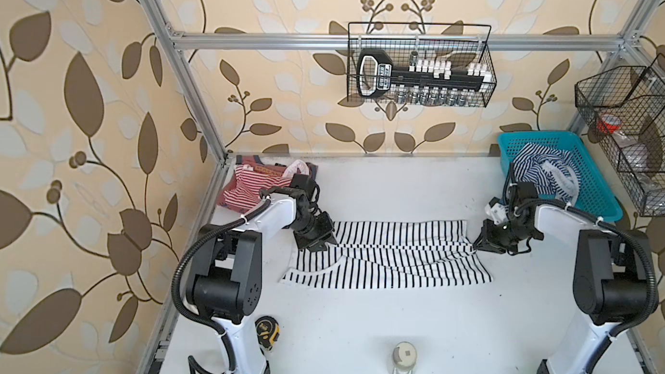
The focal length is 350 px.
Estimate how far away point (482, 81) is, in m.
0.85
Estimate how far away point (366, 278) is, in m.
0.94
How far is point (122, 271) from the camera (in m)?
0.79
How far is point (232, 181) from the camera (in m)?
1.12
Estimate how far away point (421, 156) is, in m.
1.24
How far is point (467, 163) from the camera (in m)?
1.23
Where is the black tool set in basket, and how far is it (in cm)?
(422, 81), 85.0 cm
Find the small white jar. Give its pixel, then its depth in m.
(404, 353), 0.722 m
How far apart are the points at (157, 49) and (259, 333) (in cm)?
76.8
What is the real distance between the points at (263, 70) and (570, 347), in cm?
97.5
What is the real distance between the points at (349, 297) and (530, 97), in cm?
80.7
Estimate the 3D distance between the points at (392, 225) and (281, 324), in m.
0.40
